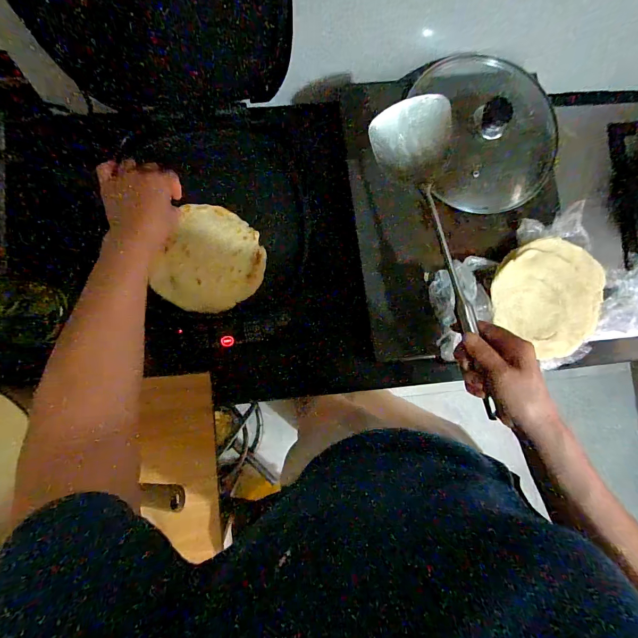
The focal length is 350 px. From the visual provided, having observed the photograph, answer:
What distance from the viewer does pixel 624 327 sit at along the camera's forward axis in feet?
1.996

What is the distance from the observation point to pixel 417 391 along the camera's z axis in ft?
4.889

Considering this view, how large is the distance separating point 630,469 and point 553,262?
1.428 meters

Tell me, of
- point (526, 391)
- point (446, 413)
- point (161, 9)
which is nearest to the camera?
point (526, 391)

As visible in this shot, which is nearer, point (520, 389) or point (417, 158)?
point (520, 389)

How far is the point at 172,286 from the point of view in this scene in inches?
21.26

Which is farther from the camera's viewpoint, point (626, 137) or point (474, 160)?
point (626, 137)

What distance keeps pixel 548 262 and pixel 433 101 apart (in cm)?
30.7

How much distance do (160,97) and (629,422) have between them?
73.99 inches

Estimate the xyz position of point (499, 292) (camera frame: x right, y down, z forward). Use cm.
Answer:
(27.0, -3.9, 51.6)

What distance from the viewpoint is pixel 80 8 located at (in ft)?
1.288

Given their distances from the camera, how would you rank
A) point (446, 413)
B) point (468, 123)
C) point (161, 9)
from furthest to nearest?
point (446, 413), point (468, 123), point (161, 9)

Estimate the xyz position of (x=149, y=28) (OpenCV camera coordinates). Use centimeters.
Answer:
(-21.1, -36.1, 43.0)

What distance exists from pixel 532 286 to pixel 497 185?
0.570ft

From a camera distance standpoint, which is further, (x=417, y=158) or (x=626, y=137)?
(x=626, y=137)

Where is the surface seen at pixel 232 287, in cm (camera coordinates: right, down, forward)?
(-13.7, -4.9, 55.0)

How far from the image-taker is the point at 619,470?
1448mm

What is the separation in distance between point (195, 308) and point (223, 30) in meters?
0.385

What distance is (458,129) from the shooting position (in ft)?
1.753

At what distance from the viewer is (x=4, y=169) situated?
0.557 metres

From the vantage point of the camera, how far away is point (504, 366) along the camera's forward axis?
1.200 ft

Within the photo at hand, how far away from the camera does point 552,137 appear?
0.562m

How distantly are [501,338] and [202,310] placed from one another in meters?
0.425
